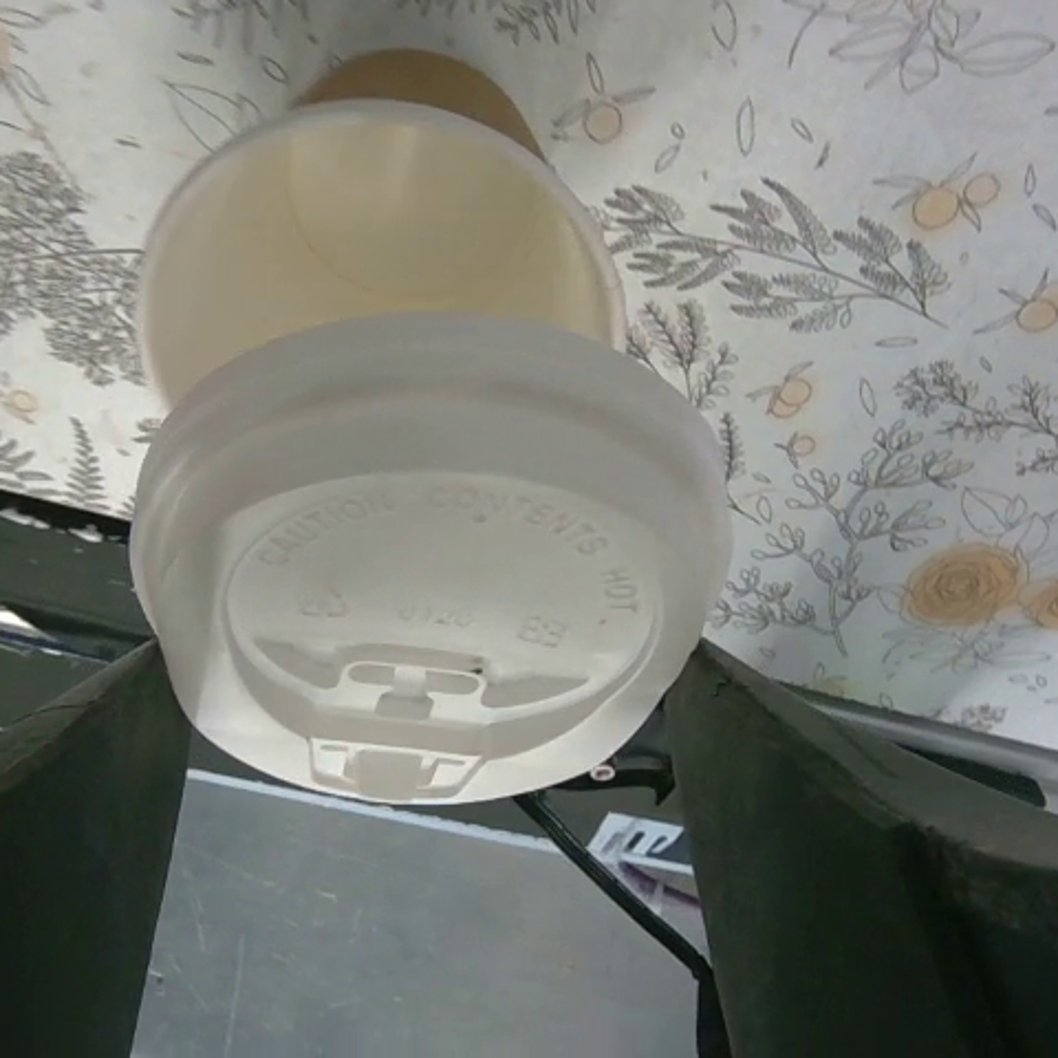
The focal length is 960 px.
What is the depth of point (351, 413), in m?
0.11
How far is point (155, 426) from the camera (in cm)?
29.6
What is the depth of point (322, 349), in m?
0.11
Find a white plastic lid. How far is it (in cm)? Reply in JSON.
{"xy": [435, 523], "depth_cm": 11.1}
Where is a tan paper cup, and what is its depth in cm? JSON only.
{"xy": [382, 203], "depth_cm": 24.6}
